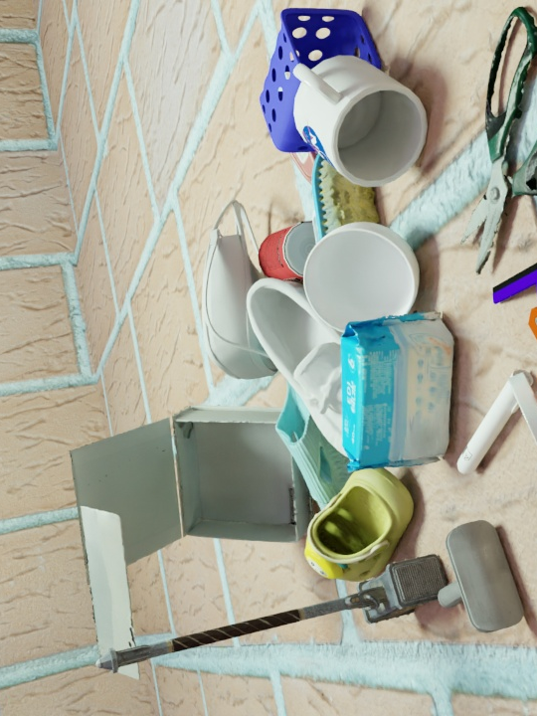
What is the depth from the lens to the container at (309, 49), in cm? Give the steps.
Edge pixels: (311, 8), (311, 151)
Physical span across the view: about 14.1 cm
Span in pixels = 151 - 8 = 143 px
Focal length: about 910 px
Distance from the camera = focal length * physical span / span in pixels = 910 * 14.1 / 143 = 89.7 cm
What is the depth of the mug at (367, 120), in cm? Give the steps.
Edge pixels: (293, 120), (427, 120)
Physical span across the view: about 11.8 cm
Span in pixels = 427 - 293 = 134 px
Distance from the camera = focal length * physical span / span in pixels = 910 * 11.8 / 134 = 80.1 cm
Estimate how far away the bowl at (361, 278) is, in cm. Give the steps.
Edge pixels: (303, 278), (419, 278)
Physical span across the view: about 10.8 cm
Span in pixels = 419 - 303 = 116 px
Distance from the camera = focal length * physical span / span in pixels = 910 * 10.8 / 116 = 84.7 cm
